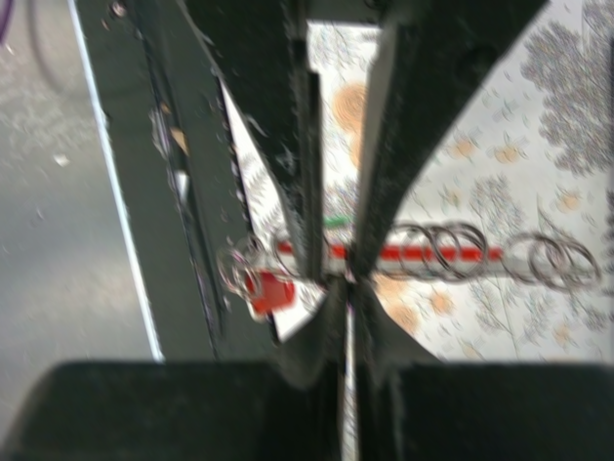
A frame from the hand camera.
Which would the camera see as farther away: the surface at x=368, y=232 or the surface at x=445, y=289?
The surface at x=445, y=289.
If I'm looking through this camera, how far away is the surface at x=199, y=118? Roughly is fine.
40 cm.
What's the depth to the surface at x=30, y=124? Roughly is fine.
45 cm.
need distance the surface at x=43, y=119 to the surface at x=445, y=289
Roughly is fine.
42 cm.
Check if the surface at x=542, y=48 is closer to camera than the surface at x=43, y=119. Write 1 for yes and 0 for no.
1
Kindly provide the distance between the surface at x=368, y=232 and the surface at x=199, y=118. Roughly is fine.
32 cm.
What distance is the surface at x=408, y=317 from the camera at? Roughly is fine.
36 cm.
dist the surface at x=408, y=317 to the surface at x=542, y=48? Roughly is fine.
24 cm.
